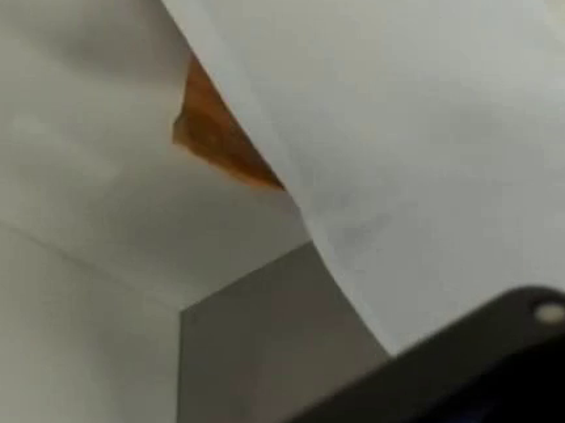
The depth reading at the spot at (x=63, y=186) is 18.0 inches.
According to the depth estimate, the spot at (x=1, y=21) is 15.1 inches from the camera.
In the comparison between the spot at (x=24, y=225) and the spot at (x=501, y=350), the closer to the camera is the spot at (x=501, y=350).
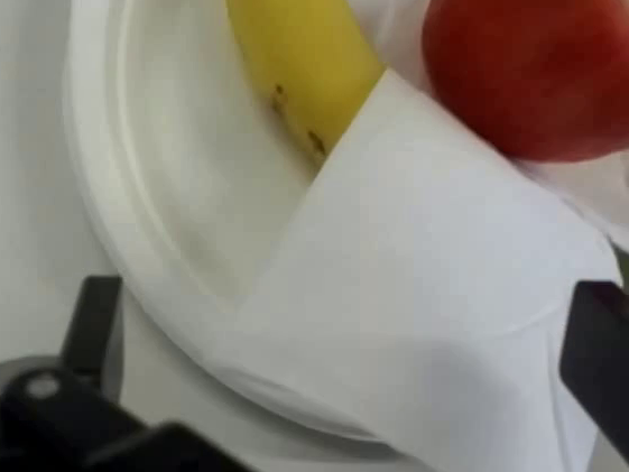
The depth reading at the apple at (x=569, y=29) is 8.7 inches.
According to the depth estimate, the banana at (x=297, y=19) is 9.5 inches from the camera.
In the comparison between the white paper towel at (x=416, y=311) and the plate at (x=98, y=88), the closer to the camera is the white paper towel.
